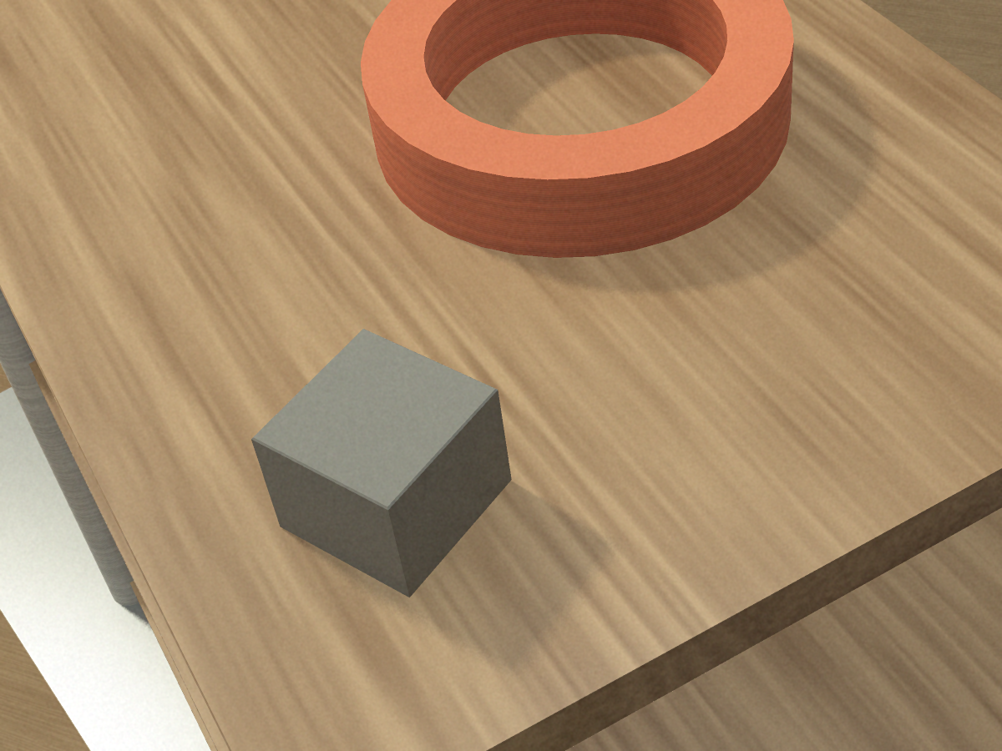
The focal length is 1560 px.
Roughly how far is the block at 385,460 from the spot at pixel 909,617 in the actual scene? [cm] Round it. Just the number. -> 21
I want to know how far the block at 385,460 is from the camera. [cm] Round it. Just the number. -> 30
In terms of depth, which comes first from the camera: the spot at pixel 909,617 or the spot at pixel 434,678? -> spot at pixel 434,678
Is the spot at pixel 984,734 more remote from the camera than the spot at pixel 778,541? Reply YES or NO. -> YES
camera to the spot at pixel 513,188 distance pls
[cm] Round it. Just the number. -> 36
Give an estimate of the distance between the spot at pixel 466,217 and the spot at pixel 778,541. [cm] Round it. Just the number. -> 11
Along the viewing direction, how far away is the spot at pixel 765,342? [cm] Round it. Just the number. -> 35
